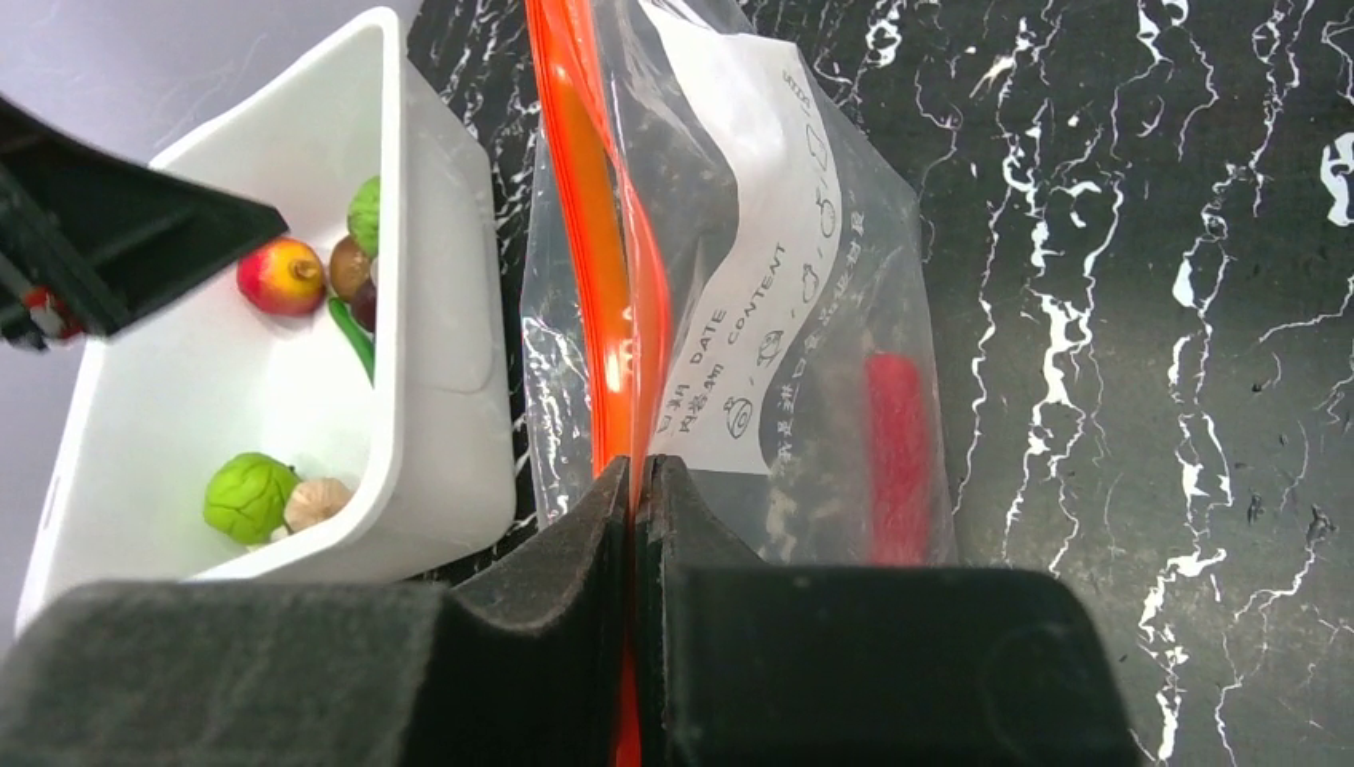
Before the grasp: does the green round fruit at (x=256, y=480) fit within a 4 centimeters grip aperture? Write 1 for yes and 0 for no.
0
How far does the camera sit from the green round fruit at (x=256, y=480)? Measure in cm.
Depth: 52.3 centimeters.
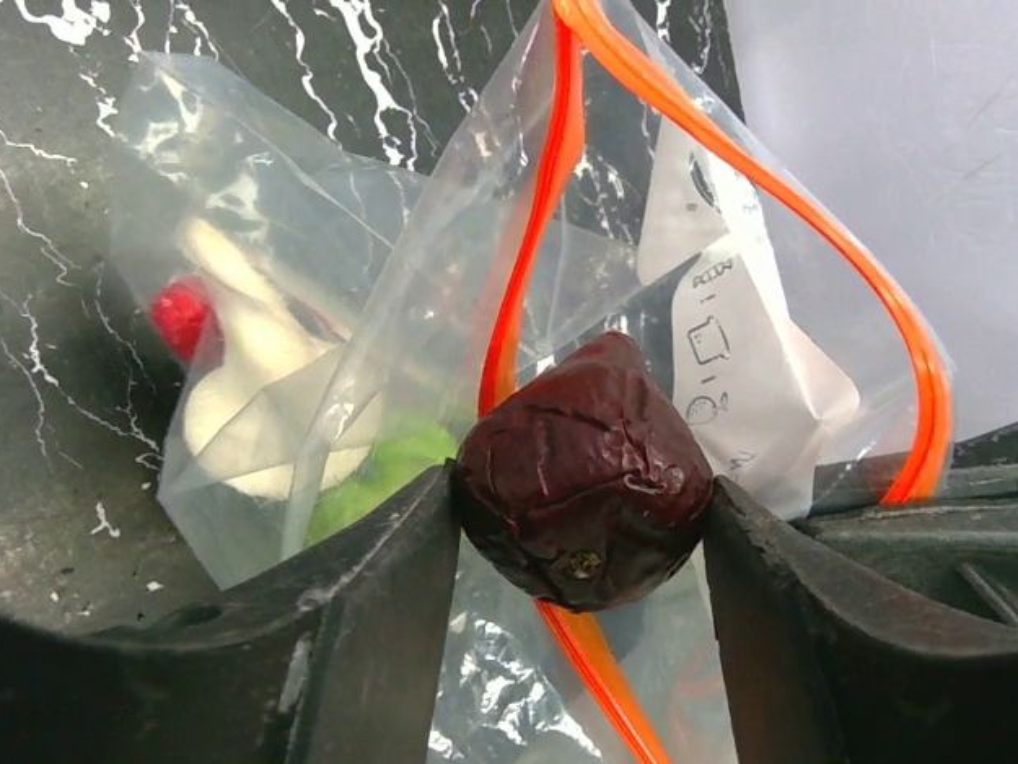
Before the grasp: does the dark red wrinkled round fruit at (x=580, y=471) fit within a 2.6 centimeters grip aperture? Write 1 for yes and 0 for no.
0
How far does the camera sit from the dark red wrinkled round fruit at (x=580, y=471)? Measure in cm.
Depth: 12.5 centimeters.
